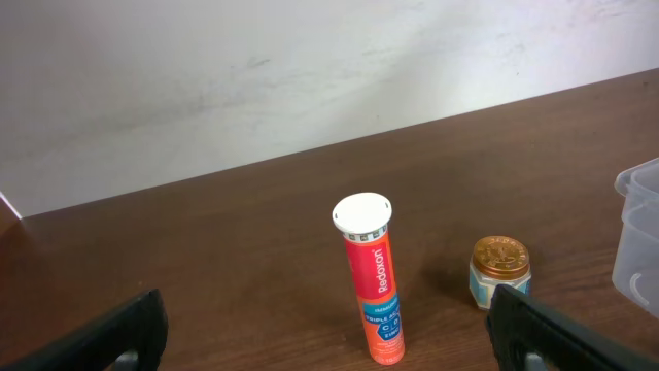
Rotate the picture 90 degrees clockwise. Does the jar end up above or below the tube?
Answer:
below
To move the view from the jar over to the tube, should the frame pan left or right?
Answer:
left
